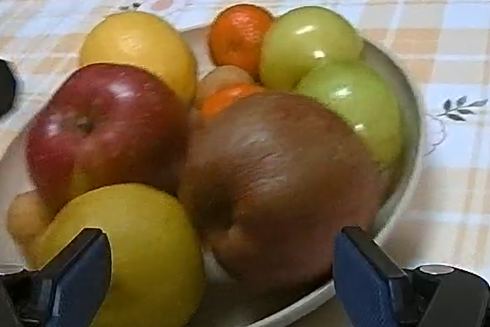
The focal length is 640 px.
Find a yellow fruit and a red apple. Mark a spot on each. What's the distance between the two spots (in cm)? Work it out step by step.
Yellow fruit: pixel (157, 285), depth: about 18.3 cm
Red apple: pixel (114, 125), depth: about 23.3 cm
Offset in the image plane: about 5.0 cm
Depth offset = 23.3 - 18.3 = 5.0 cm
Straight-line distance = sqrt(offset in the image plane^2 + depth offset^2) = sqrt(5.0^2 + 5.0^2) = 7.1 cm
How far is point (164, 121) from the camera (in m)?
0.24
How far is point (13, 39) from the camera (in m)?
0.47
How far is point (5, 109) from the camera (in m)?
0.18
